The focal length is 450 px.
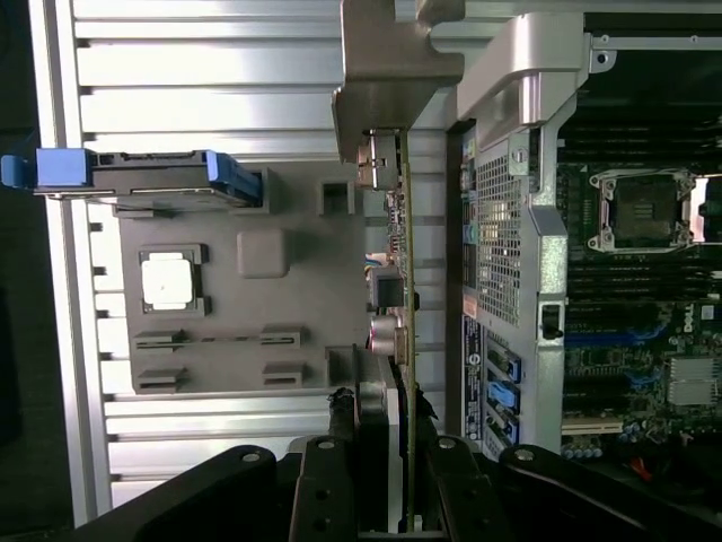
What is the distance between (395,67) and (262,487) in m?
0.096

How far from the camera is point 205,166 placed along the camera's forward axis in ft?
0.810

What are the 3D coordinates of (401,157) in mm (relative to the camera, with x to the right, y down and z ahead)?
(11, -33, 122)

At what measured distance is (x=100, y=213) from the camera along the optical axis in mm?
401

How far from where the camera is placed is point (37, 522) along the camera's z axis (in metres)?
1.273

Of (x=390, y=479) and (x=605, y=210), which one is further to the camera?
(x=605, y=210)

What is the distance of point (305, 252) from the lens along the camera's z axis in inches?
15.89

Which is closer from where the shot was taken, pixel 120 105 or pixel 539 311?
pixel 539 311

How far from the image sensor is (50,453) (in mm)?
1264

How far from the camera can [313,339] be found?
41.2 cm

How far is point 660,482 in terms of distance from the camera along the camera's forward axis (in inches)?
14.79

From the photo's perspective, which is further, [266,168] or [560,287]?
[266,168]

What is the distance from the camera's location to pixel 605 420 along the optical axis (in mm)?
407

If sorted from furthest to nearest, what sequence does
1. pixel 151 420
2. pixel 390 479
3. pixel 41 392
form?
pixel 41 392, pixel 151 420, pixel 390 479

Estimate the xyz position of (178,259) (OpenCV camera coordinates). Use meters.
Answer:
(-0.158, -0.015, 0.386)

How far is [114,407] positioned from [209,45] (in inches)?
13.52

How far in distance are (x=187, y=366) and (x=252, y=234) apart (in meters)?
0.203

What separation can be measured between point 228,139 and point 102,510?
1.233ft

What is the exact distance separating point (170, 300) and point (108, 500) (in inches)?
8.43

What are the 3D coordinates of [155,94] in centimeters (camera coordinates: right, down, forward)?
(-18.3, -16.2, 39.2)

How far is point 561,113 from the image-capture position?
0.254 meters

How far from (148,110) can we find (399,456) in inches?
15.49

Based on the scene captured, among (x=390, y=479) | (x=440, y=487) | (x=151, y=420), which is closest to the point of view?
(x=440, y=487)
